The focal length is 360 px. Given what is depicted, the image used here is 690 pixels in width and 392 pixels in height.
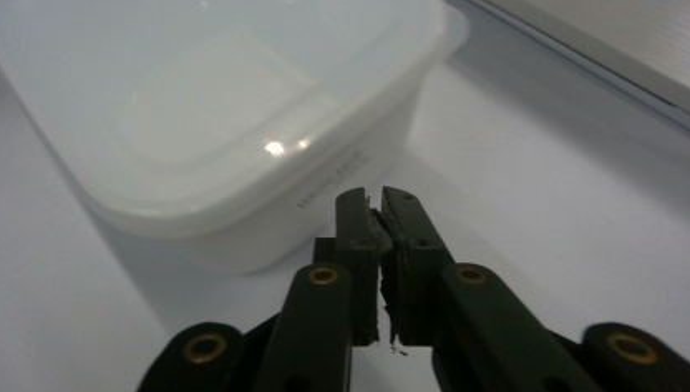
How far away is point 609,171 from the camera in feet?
0.506

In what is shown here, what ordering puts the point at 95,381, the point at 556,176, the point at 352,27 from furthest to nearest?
the point at 352,27 → the point at 556,176 → the point at 95,381

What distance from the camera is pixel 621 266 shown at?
136mm

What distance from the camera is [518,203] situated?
0.149 meters

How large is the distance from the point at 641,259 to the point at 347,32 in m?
0.166

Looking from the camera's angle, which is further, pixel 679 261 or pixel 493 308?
pixel 679 261

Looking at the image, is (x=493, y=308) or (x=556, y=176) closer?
(x=493, y=308)

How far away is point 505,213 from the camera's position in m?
0.147

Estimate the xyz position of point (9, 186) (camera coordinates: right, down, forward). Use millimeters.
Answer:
(-147, -4, 155)

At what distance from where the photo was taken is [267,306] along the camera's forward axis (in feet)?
0.433

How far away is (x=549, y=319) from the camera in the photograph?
5.05 inches

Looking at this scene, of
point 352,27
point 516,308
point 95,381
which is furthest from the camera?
point 352,27

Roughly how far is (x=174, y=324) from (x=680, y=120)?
227 millimetres

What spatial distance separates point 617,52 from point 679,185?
6.4cm

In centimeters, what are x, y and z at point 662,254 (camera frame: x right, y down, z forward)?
(12.1, 2.3, 13.8)

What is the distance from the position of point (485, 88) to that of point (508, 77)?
0.048ft

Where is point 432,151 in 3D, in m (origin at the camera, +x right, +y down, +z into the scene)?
(0.039, -0.019, 0.160)

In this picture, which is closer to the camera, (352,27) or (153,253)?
(153,253)

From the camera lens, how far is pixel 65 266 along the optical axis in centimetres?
14.0

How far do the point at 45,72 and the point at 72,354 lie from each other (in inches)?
5.67

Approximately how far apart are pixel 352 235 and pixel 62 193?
0.143 metres

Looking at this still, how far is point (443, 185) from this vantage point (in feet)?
0.501

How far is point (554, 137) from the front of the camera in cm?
16.2
